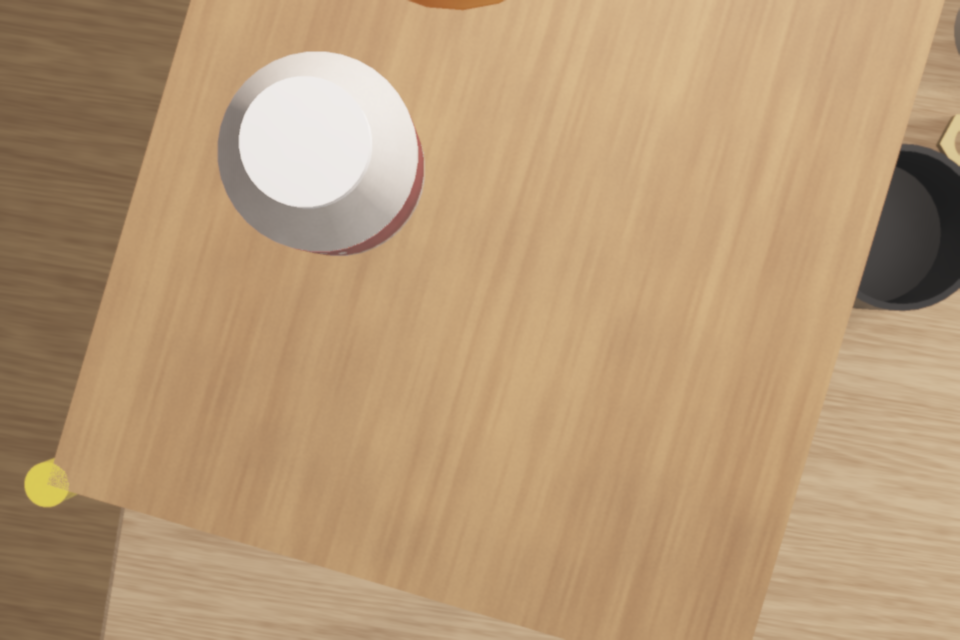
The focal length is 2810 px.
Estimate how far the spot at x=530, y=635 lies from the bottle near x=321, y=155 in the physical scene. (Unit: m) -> Approximately 0.67 meters.
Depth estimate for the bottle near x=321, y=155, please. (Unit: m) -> Approximately 0.65 meters.
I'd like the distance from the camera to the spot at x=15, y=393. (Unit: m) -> Approximately 2.20 meters.
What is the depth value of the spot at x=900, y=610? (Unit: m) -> Approximately 1.28 meters.
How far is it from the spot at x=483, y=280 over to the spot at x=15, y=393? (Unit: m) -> Approximately 1.46 meters.
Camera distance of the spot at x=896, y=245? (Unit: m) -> Approximately 1.28 meters.
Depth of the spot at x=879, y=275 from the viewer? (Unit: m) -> Approximately 1.28 meters.
